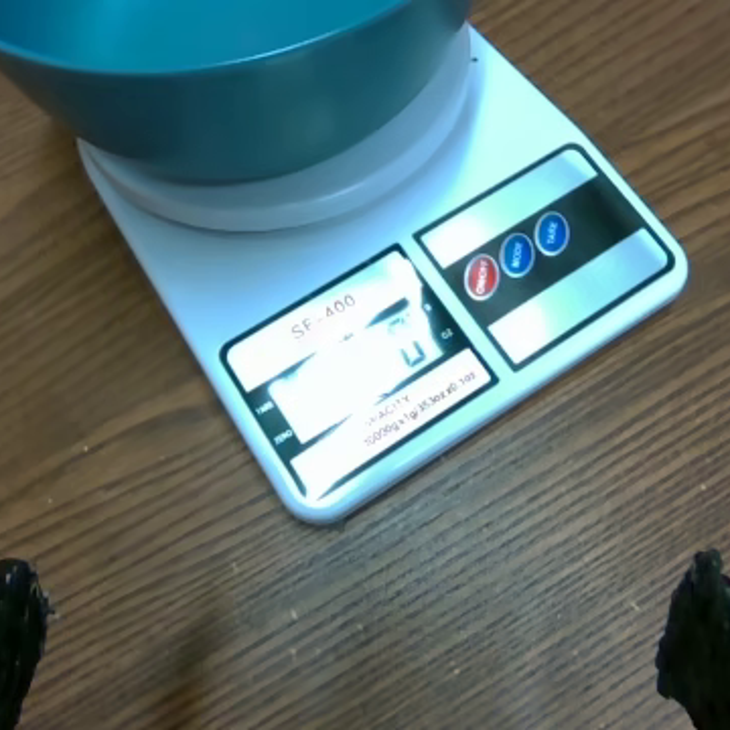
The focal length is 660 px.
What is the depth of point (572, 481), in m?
0.202
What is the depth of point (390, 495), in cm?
20.4
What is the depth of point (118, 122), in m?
0.161
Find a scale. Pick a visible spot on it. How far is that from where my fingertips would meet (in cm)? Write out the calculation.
Where the fingertips would meet: pixel (359, 599), depth ~ 9.5 cm
Scale: pixel (396, 282), depth ~ 20.9 cm
Ahead = object depth - fingertip depth = 20.9 - 9.5 = 11.4 cm
Right of the fingertips ~ 1.1 cm
Down from the fingertips ~ -6.0 cm
Distance = sqrt(ahead**2 + right**2 + down**2) = sqrt(11.4**2 + 1.1**2 + (-6.0)**2) = 12.9 cm
